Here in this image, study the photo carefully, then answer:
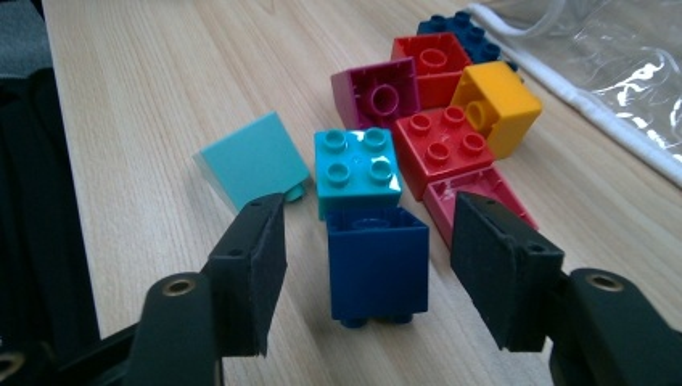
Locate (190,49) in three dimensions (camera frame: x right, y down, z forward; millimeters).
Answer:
(-86, -83, 199)

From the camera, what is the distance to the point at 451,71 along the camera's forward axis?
175 mm

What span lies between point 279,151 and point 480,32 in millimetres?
143

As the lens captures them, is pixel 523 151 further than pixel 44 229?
No

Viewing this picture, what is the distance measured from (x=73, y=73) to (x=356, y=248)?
18.3 centimetres

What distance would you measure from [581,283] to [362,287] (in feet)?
0.201

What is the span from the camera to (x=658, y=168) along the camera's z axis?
6.43 inches

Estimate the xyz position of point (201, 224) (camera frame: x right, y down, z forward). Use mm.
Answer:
(-56, 13, 141)

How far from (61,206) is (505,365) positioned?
25.3cm

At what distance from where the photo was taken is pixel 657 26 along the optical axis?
22.9cm

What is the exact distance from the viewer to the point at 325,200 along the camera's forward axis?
0.426ft

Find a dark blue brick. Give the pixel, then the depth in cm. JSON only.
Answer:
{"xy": [378, 269], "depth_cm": 11.0}

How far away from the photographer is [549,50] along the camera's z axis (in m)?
0.209

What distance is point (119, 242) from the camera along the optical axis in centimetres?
13.5

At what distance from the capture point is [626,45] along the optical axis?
0.216m

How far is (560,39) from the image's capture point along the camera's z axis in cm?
21.6

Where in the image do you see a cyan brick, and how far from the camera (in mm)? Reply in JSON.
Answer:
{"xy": [357, 164], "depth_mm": 137}

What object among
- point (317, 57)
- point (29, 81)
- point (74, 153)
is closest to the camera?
point (74, 153)

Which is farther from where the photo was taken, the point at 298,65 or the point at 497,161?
the point at 298,65
